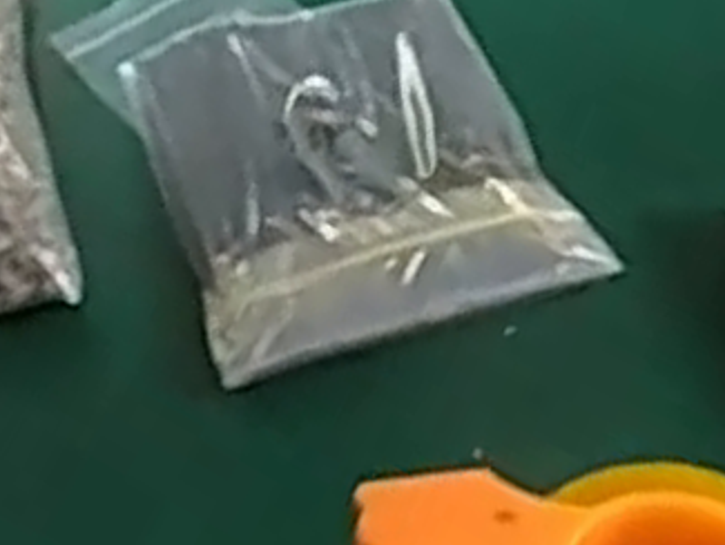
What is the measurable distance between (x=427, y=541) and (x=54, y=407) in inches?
7.04

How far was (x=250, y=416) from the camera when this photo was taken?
2.210 feet

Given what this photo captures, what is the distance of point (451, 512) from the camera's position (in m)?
0.544

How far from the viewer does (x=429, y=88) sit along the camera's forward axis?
730 mm

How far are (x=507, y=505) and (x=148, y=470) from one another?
0.167m

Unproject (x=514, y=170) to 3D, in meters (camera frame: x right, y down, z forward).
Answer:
(0.061, -0.041, 0.702)

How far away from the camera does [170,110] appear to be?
0.750 metres

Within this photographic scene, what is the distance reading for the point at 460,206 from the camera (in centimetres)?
68.5

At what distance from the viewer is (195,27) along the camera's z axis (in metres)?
0.767

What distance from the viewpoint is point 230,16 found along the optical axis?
782mm

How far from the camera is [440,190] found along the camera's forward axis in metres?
0.690

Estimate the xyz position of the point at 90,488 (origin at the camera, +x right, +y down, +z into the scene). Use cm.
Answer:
(-10.0, 7.9, 65.0)

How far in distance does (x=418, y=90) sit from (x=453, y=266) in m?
0.090

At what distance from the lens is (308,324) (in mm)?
655

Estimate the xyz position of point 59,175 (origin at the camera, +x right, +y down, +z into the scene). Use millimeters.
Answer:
(-124, -40, 716)
